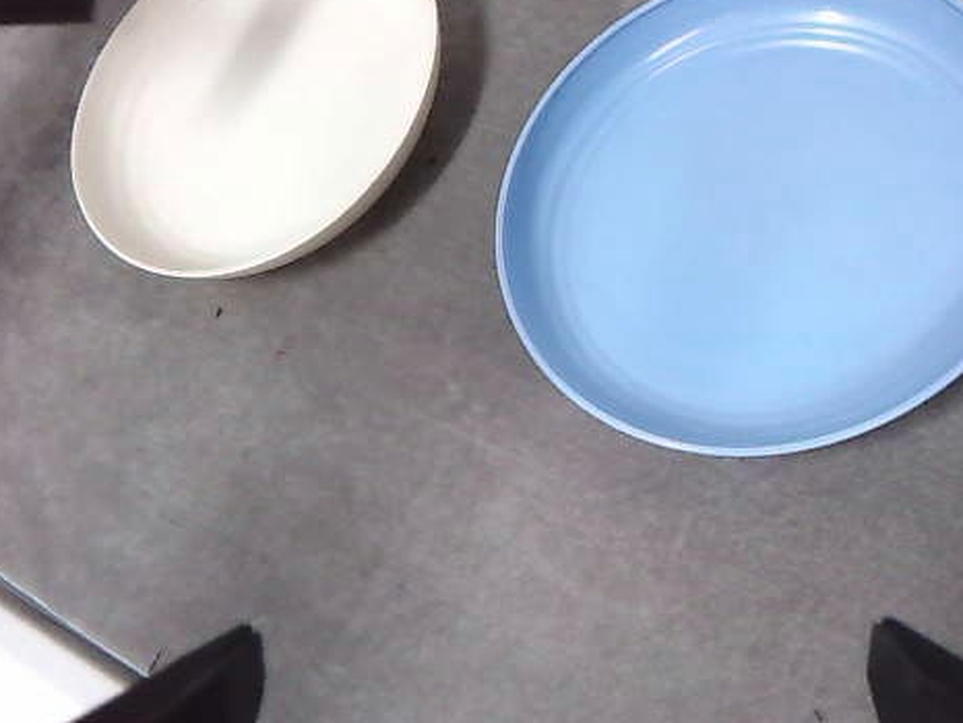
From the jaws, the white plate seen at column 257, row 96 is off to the left as seen in the photo.
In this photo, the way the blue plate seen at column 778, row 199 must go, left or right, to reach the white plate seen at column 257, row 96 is left.
